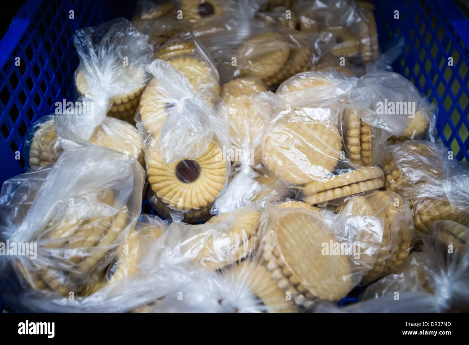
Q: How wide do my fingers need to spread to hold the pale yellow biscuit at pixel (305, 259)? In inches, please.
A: Around 2.6 in
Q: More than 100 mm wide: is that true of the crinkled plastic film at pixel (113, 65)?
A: Nope
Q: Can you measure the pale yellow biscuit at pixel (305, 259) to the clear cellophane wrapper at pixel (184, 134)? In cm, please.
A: Around 13.2 cm
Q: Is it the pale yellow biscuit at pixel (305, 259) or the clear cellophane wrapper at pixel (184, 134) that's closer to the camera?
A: The pale yellow biscuit
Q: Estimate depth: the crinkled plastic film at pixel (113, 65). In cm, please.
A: Around 42.0 cm
